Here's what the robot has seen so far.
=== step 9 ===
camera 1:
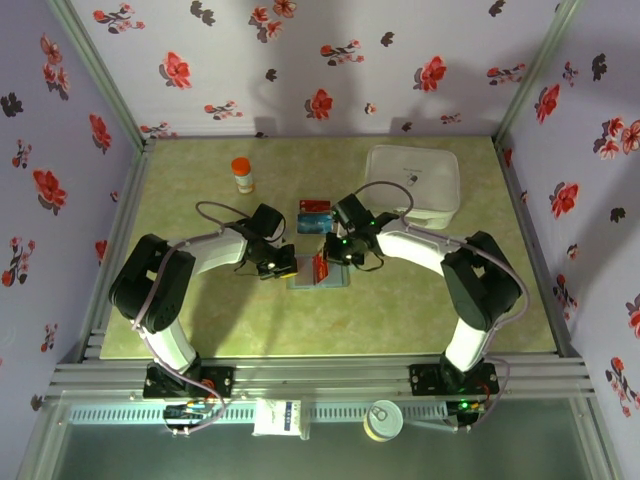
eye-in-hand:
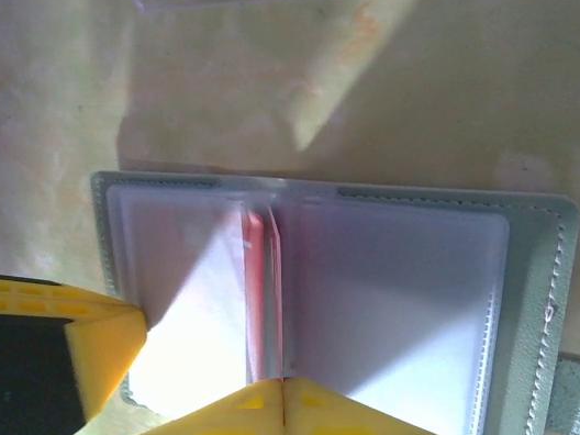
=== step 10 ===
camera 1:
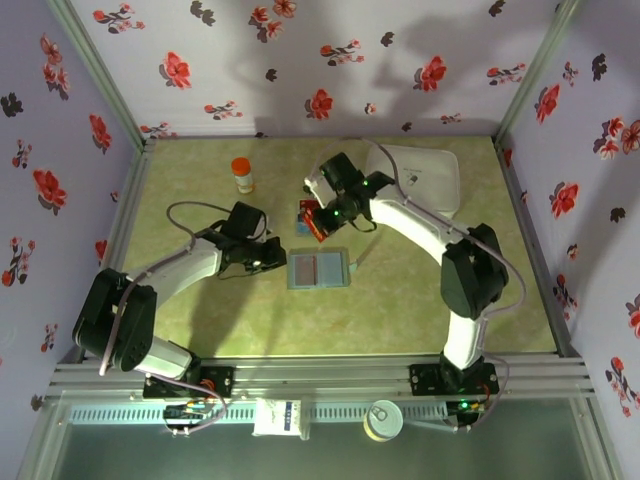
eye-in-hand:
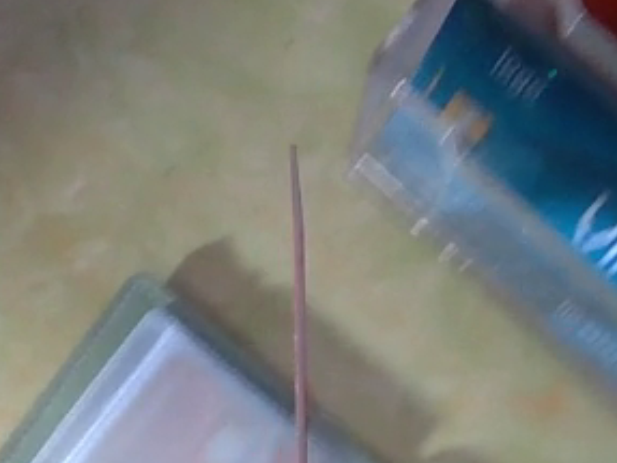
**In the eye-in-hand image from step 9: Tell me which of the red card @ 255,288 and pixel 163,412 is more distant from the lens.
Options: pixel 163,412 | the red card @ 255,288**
pixel 163,412

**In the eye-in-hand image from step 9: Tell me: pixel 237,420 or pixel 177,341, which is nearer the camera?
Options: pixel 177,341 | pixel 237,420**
pixel 237,420

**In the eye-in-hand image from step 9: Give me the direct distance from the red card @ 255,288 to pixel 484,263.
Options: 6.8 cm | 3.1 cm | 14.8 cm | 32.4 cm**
6.8 cm

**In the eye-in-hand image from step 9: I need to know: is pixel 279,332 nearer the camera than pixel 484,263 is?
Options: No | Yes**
No

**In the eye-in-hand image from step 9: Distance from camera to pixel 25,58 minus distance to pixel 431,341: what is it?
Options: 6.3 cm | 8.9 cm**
6.3 cm

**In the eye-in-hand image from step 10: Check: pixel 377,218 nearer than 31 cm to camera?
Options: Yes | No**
Yes

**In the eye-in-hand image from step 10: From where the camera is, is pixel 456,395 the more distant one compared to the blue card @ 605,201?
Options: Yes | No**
Yes

